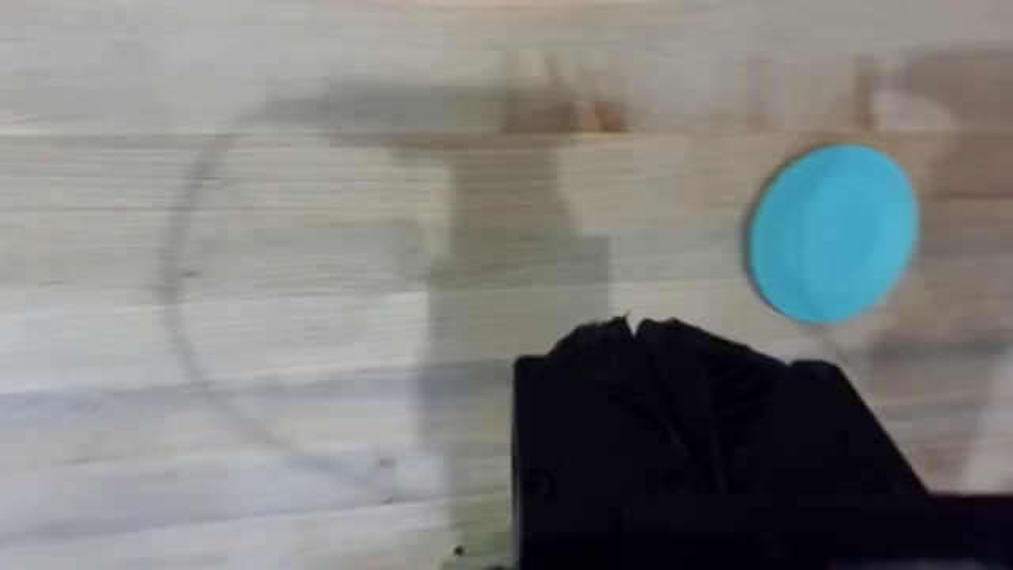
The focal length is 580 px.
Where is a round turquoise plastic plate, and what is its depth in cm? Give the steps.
Location: (834, 219)
Edges: (833, 146), (833, 320)
Apparent size = 320 - 146 = 174 px
True size: about 11.4 cm
Distance = focal length * true size / apparent size = 580 * 11.4 / 174 = 38.0 cm
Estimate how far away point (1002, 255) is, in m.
0.402
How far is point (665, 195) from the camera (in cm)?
35.6
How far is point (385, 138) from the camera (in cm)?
32.5
